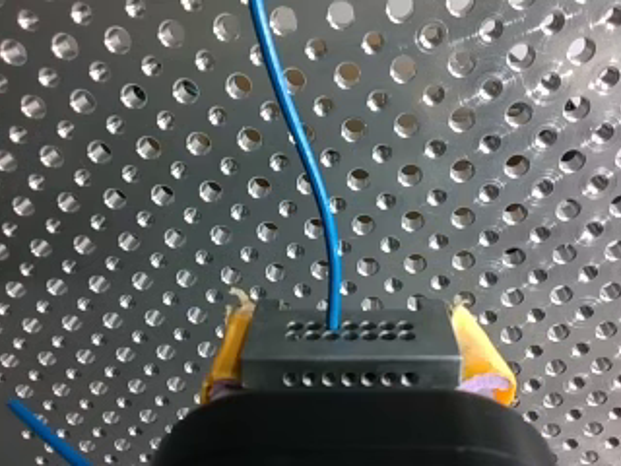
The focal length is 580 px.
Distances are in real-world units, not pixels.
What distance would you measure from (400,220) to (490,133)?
0.048 m

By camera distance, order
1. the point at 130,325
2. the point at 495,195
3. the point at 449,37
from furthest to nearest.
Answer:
the point at 130,325
the point at 495,195
the point at 449,37

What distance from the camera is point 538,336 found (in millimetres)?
256

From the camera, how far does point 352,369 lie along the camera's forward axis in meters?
0.099

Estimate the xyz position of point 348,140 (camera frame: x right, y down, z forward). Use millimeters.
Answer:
(14, -35, 222)

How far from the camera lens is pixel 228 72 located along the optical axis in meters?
0.215

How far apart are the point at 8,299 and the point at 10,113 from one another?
91 millimetres

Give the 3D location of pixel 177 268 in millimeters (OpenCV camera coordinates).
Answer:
(-58, 16, 258)

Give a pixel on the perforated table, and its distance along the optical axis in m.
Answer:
(555, 146), 0.215 m

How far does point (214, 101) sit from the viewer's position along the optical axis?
221mm

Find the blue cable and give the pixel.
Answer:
(307, 166)

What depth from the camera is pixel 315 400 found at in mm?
81

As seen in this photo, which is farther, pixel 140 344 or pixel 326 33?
pixel 140 344

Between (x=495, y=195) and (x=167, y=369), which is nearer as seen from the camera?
(x=495, y=195)

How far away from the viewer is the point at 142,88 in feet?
0.727

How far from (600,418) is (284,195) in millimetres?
187

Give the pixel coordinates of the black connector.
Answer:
(354, 342)

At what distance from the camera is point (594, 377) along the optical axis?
0.263 meters

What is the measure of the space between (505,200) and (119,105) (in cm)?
15.2

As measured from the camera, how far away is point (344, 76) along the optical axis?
0.213 meters
